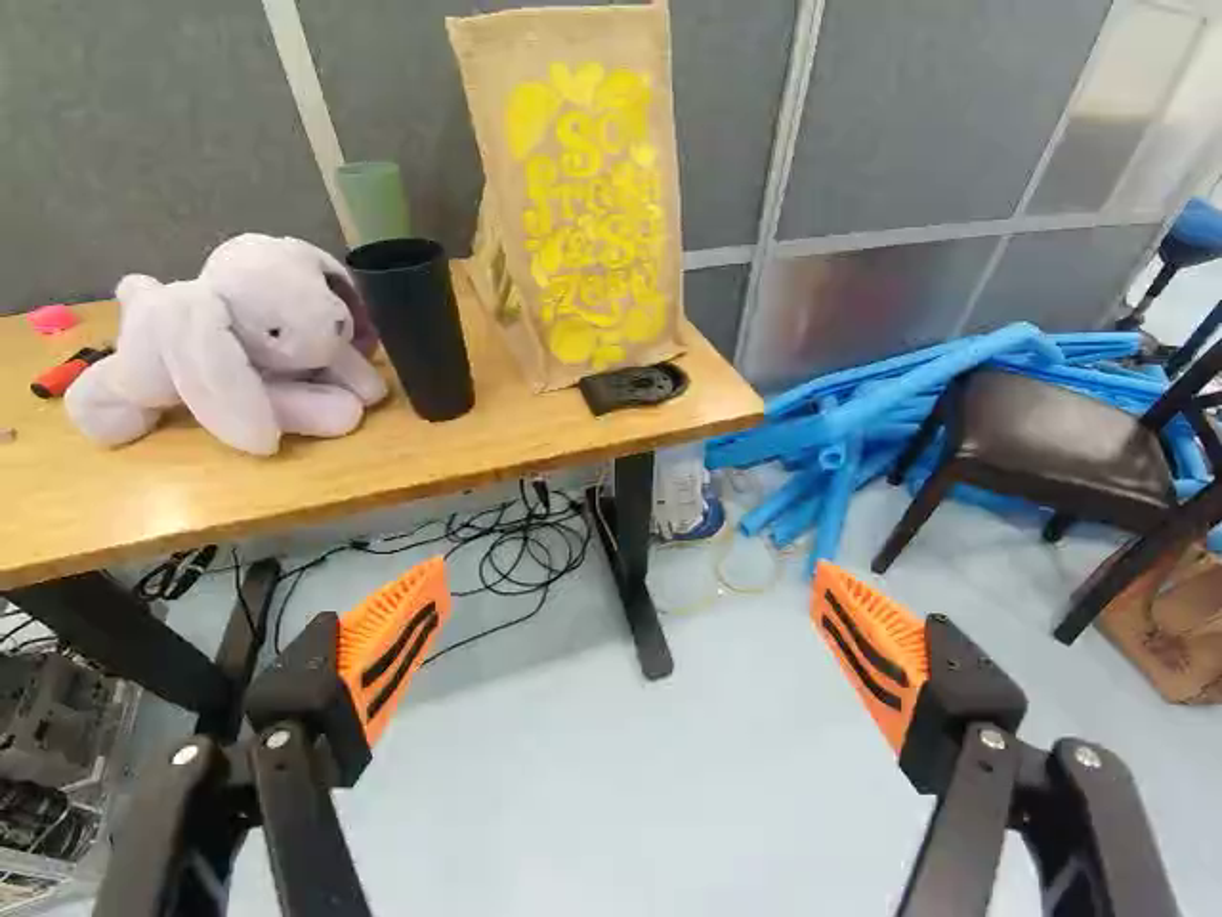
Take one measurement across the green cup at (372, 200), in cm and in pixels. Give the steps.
Physical size ≈ 8.7 cm
Edge pixels: (344, 205), (405, 196)
Size in pixels = √((405 - 344)² + (205 - 196)²) = 62 px
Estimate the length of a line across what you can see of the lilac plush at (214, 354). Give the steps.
Physical size ≈ 15.5 cm
Edge pixels: (195, 278), (240, 450)
Size in pixels = √((240 - 195)² + (450 - 278)²) = 178 px
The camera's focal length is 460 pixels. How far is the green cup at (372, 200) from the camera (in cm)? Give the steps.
Distance = focal length × physical size / size in pixels = 460 × 8.7 / 62 = 64.5 cm
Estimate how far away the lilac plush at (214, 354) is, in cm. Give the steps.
Distance = focal length × physical size / size in pixels = 460 × 15.5 / 178 = 40.1 cm
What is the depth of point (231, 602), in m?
1.100
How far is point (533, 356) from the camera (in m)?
0.544
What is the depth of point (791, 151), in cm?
109.1
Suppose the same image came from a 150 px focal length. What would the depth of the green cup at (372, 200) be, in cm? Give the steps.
Distance = focal length × physical size / size in pixels = 150 × 8.7 / 62 = 21.0 cm
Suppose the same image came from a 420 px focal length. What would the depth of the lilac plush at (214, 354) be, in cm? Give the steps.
Distance = focal length × physical size / size in pixels = 420 × 15.5 / 178 = 36.6 cm
